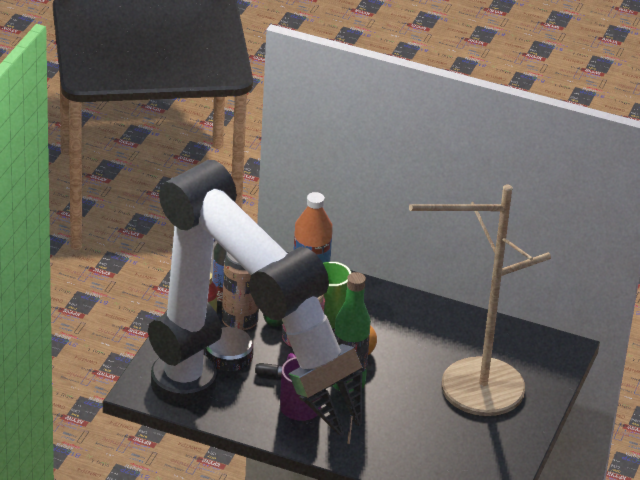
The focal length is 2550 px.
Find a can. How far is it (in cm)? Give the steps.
Location: (231, 350)
Edge pixels: (216, 368), (246, 333)
Size in pixels = sqrt((246 - 216)^2 + (368 - 333)^2) = 46 px
Real size ≈ 8.4 cm
Depth = focal length * real size / size in pixels = 2550 * 8.4 / 46 = 465.7 cm
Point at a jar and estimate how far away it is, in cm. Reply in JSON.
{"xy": [237, 297], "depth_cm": 443.7}
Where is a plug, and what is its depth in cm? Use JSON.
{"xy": [268, 370], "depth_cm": 438.5}
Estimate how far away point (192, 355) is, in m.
4.287
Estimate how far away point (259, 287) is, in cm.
397.0
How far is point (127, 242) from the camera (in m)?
6.086
